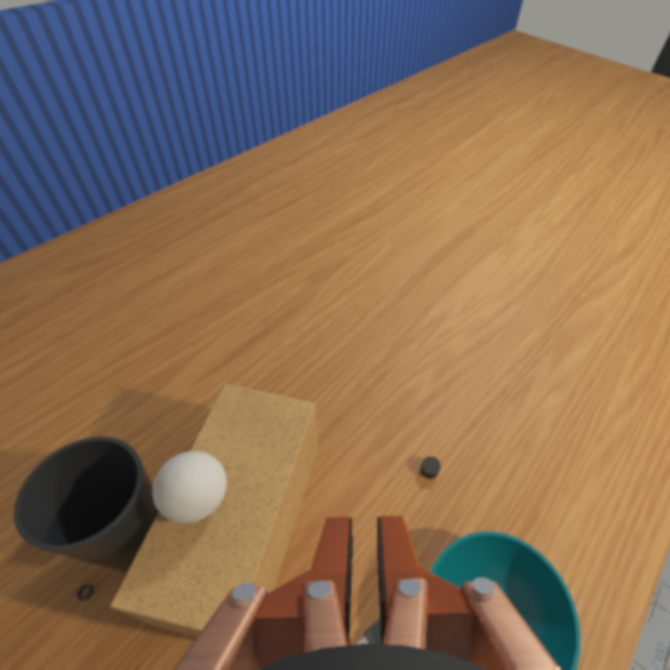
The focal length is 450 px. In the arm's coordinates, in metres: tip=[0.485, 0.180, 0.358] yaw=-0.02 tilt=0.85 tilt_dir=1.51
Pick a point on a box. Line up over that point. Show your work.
Box: at (244, 522)
Going straight down, the gripper lands at: (347, 639)
Error right in the image ≈ -0.069 m
Error up in the image ≈ 0.057 m
Image right, in the arm's axes = (cos(yaw), sin(yaw)) = (cos(-0.02), sin(-0.02)) = (1.000, -0.020)
Image up, in the arm's axes = (-sin(yaw), cos(yaw)) = (0.020, 1.000)
Move = error right × image right + error up × image up = -0.069 × (1.000, -0.020) + 0.057 × (0.020, 1.000) = (-0.068, 0.058) m
Target = tip + move = (0.485, 0.180) + (-0.068, 0.058) = (0.417, 0.238) m
Length of the move = √((-0.068)² + 0.058²) = 0.089 m
Lined up before moving (within 0.02 m)? 0.089 ≥ 0.02, so no
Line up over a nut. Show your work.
Nut: at (81, 589)
Going straight down, the gripper lands at: (347, 639)
Error right in the image ≈ -0.197 m
Error up in the image ≈ 0.033 m
Image right, in the arm's axes = (cos(yaw), sin(yaw)) = (cos(-0.02), sin(-0.02)) = (1.000, -0.020)
Image up, in the arm's axes = (-sin(yaw), cos(yaw)) = (0.020, 1.000)
Move = error right × image right + error up × image up = -0.197 × (1.000, -0.020) + 0.033 × (0.020, 1.000) = (-0.196, 0.037) m
Target = tip + move = (0.485, 0.180) + (-0.196, 0.037) = (0.289, 0.217) m
Length of the move = √((-0.196)² + 0.037²) = 0.199 m
Lined up before moving (within 0.02 m)? 0.199 ≥ 0.02, so no
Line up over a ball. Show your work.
Ball: at (189, 487)
Going straight down, the gripper lands at: (347, 639)
Error right in the image ≈ -0.096 m
Error up in the image ≈ 0.064 m
Image right, in the arm's axes = (cos(yaw), sin(yaw)) = (cos(-0.02), sin(-0.02)) = (1.000, -0.020)
Image up, in the arm's axes = (-sin(yaw), cos(yaw)) = (0.020, 1.000)
Move = error right × image right + error up × image up = -0.096 × (1.000, -0.020) + 0.064 × (0.020, 1.000) = (-0.095, 0.066) m
Target = tip + move = (0.485, 0.180) + (-0.095, 0.066) = (0.390, 0.246) m
Length of the move = √((-0.095)² + 0.066²) = 0.116 m
Lined up before moving (within 0.02 m)? 0.116 ≥ 0.02, so no
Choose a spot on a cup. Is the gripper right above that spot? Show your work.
Cup: at (88, 503)
Going straight down, the gripper lands at: (347, 639)
Error right in the image ≈ -0.191 m
Error up in the image ≈ 0.081 m
Image right, in the arm's axes = (cos(yaw), sin(yaw)) = (cos(-0.02), sin(-0.02)) = (1.000, -0.020)
Image up, in the arm's axes = (-sin(yaw), cos(yaw)) = (0.020, 1.000)
Move = error right × image right + error up × image up = -0.191 × (1.000, -0.020) + 0.081 × (0.020, 1.000) = (-0.189, 0.085) m
Target = tip + move = (0.485, 0.180) + (-0.189, 0.085) = (0.296, 0.265) m
Length of the move = √((-0.189)² + 0.085²) = 0.207 m
Lined up (within 0.02 m)? 0.207 ≥ 0.02, so no
